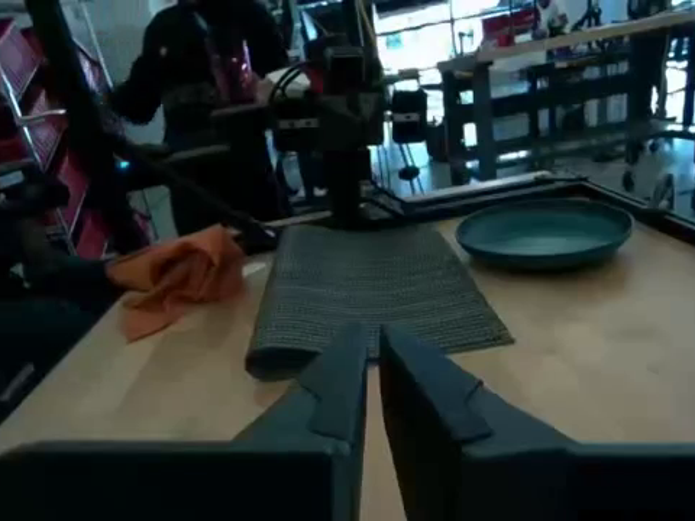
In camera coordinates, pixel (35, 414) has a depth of 437 mm.
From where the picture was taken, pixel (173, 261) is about 646 mm away.
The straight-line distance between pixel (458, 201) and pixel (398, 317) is 398 mm.
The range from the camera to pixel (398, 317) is 503 mm.
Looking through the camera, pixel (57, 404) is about 451 mm away.
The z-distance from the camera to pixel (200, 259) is 634 mm.
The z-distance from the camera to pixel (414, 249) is 679 mm.
